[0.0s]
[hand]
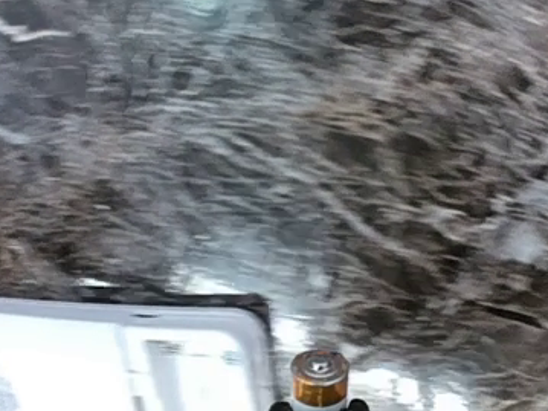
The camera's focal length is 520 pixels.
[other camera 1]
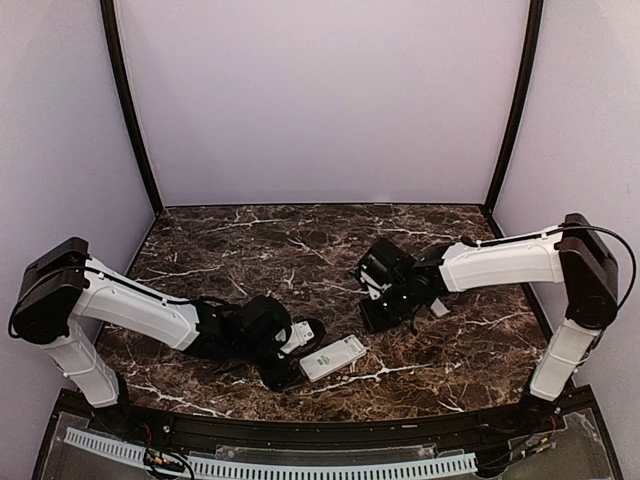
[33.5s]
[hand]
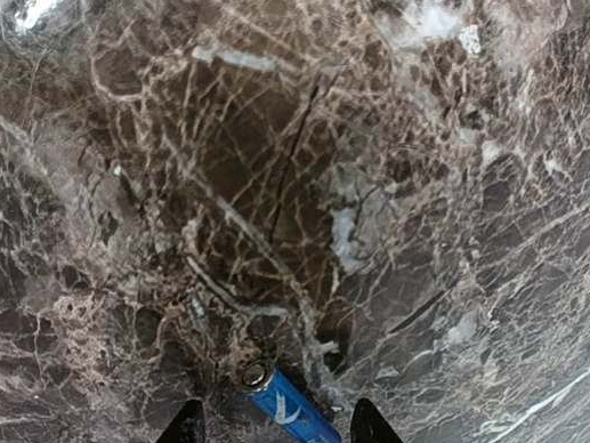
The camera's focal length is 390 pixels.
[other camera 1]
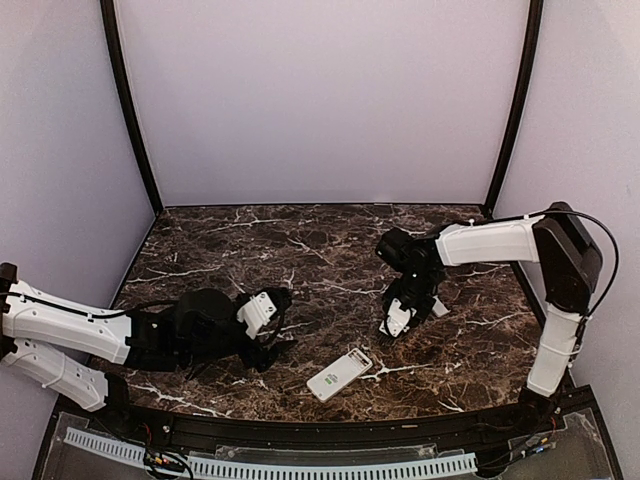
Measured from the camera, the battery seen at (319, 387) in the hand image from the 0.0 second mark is 9 cm away.
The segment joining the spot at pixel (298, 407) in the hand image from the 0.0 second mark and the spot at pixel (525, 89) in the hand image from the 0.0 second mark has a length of 9 cm.
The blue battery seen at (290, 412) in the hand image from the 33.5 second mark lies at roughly 9 cm from the camera.
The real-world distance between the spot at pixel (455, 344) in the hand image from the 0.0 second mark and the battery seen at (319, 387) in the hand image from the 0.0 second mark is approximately 5 cm.
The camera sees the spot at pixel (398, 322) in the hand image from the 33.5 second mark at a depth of 10 cm.
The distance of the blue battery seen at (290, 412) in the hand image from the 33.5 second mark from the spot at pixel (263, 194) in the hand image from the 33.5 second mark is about 6 cm.
